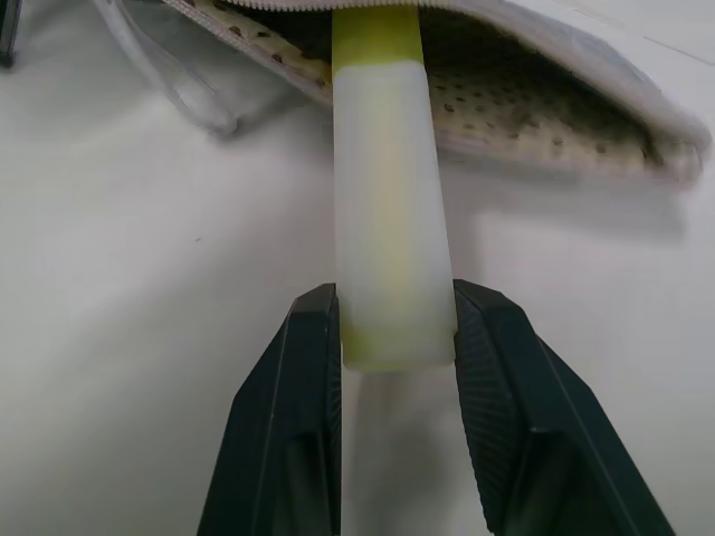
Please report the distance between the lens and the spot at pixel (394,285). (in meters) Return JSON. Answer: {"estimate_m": 0.085}
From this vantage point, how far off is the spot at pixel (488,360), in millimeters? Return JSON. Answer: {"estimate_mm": 68}
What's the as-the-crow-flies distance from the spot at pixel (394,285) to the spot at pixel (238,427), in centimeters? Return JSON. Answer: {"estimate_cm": 3.9}
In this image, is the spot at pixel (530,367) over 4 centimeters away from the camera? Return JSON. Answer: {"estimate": true}
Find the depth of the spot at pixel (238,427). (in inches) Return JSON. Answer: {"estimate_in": 2.4}
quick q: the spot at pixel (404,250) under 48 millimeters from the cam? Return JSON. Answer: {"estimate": false}
